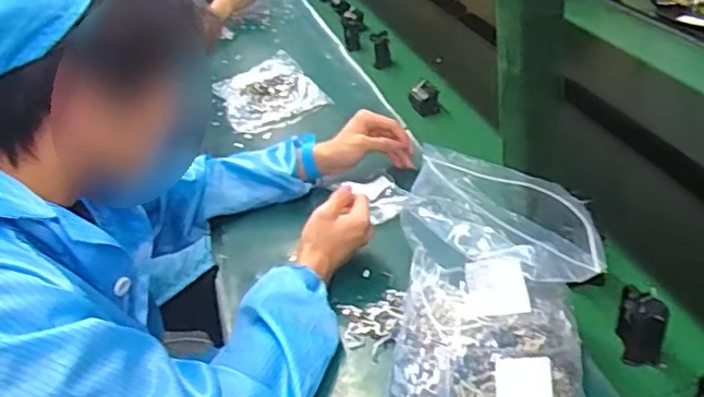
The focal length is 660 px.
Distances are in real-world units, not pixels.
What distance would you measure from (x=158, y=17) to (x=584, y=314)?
1.736 ft

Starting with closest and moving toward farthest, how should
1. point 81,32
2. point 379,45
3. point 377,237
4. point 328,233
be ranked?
point 81,32 < point 328,233 < point 377,237 < point 379,45

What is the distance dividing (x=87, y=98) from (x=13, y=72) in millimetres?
62

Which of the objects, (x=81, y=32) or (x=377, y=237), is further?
(x=377, y=237)

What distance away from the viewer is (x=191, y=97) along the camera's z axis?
709mm

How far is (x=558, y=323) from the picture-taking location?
0.619m

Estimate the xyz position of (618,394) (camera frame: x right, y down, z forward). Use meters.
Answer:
(0.258, 0.190, 0.617)

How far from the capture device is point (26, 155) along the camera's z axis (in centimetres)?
61.7

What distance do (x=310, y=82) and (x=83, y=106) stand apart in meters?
0.721

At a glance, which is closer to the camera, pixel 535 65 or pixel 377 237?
pixel 535 65

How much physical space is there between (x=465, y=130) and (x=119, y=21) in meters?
0.705

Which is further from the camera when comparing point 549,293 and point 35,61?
point 549,293

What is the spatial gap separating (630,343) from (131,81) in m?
0.560

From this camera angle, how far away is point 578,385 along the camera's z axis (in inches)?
23.15

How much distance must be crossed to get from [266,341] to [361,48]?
2.978 ft

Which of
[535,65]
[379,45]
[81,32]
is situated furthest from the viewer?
[379,45]

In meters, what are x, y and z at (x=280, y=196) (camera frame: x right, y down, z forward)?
(-0.101, -0.003, 0.965)

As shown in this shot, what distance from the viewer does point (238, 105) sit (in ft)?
4.254

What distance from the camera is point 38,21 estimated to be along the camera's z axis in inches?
22.35

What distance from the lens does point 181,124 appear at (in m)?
0.724

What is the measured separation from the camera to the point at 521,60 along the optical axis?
0.524m

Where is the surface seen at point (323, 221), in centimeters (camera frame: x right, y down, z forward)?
(-3.2, 2.7, 77.6)

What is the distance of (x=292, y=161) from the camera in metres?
0.970
